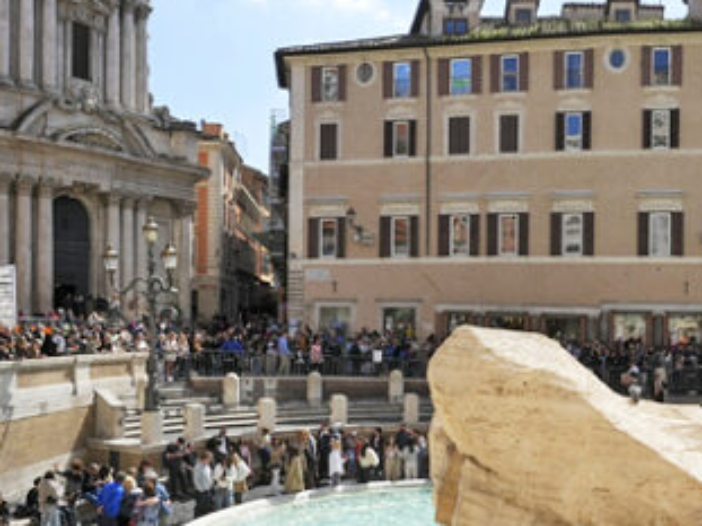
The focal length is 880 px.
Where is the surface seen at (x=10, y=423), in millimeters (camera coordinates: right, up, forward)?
(-5959, -2853, 16190)

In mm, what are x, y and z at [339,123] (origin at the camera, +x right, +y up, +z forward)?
(-315, 4734, 30464)

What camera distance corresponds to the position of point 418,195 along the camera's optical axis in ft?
96.0

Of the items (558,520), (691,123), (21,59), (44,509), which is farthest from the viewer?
(21,59)

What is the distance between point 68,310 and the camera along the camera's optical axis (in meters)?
31.4

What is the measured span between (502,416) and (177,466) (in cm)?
953

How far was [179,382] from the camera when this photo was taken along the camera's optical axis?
78.6ft

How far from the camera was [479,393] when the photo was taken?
30.4 ft

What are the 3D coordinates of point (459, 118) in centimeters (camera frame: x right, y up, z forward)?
(363, 478, 2923)

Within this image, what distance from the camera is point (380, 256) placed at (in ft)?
96.4

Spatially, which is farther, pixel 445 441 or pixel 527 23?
pixel 527 23

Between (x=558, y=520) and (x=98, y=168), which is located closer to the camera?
(x=558, y=520)

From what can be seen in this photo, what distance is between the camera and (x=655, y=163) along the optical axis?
2720cm

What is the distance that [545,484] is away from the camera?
349 inches

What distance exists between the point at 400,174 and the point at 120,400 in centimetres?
1281

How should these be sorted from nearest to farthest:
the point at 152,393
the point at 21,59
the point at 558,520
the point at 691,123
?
1. the point at 558,520
2. the point at 152,393
3. the point at 691,123
4. the point at 21,59

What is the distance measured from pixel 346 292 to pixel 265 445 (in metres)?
11.6

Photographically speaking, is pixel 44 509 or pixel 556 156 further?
pixel 556 156

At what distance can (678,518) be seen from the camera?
25.3ft

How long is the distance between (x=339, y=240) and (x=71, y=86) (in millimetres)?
11645

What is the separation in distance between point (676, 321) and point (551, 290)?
4034mm

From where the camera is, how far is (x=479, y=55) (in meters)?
29.1

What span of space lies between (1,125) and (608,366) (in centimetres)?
2128
